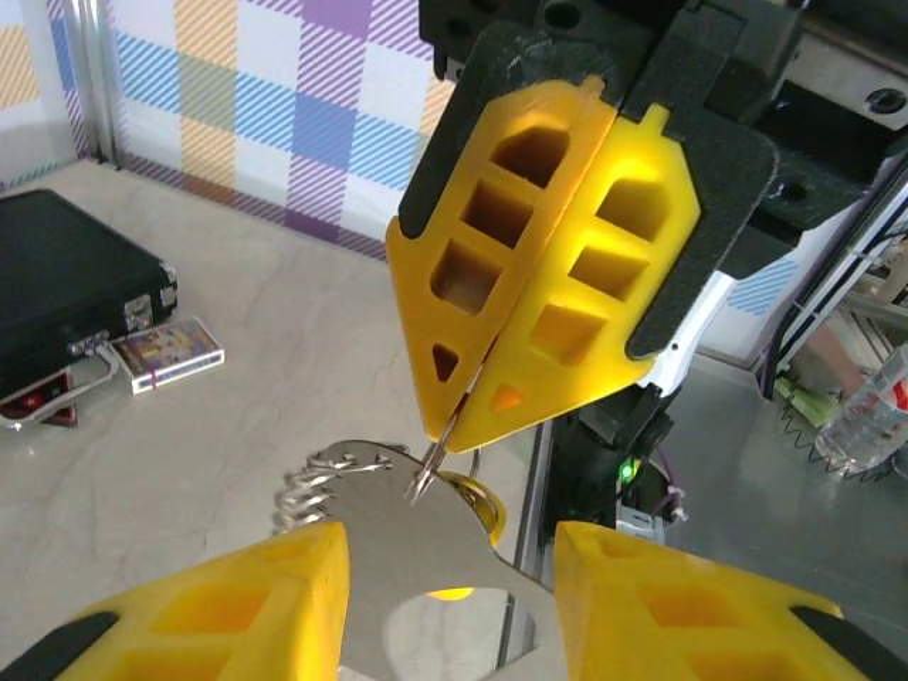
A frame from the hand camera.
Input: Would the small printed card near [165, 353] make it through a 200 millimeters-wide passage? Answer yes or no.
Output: Yes.
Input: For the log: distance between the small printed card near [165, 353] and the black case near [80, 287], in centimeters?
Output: ~9.3 centimeters
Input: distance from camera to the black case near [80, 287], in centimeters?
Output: 50.1 centimeters, roughly.
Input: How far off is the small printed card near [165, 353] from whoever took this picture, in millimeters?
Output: The depth is 530 millimeters.
